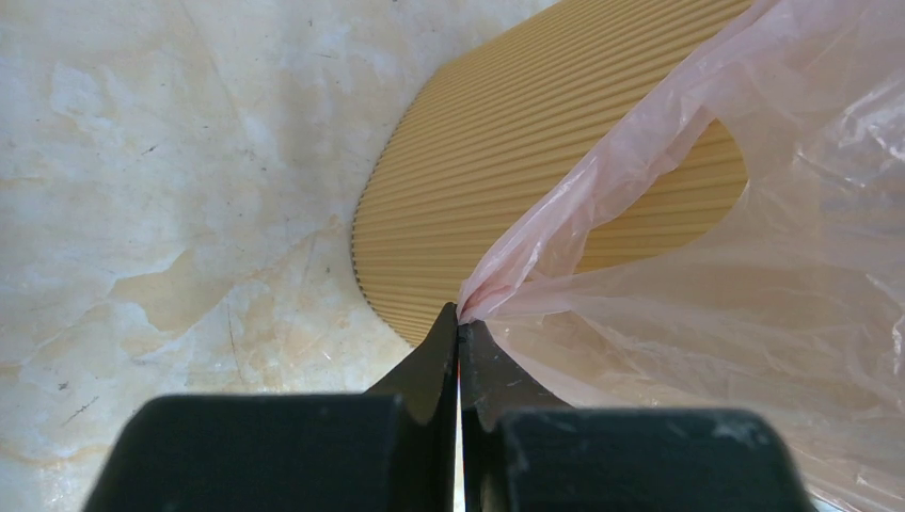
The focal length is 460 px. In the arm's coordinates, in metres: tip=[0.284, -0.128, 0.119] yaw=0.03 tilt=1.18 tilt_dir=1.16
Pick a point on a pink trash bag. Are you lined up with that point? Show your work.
Pink trash bag: pixel (747, 268)
Spot straight below the gripper: (301, 313)
Offset right in the image ≈ 0.045 m
Offset up in the image ≈ 0.014 m
Image right, in the arm's axes = (cos(yaw), sin(yaw)) = (cos(0.03), sin(0.03)) = (1.000, 0.030)
Image up, in the arm's axes = (-sin(yaw), cos(yaw)) = (-0.030, 1.000)
Move = offset right * image right + offset up * image up = 0.045 * (1.000, 0.030) + 0.014 * (-0.030, 1.000) = (0.045, 0.015) m
Target = tip + move = (0.284, -0.128) + (0.045, 0.015) = (0.329, -0.113) m
Distance to move = sqrt(0.045^2 + 0.015^2) = 0.047 m
Lined up (within 0.02 m)? 0.047 >= 0.02, so no
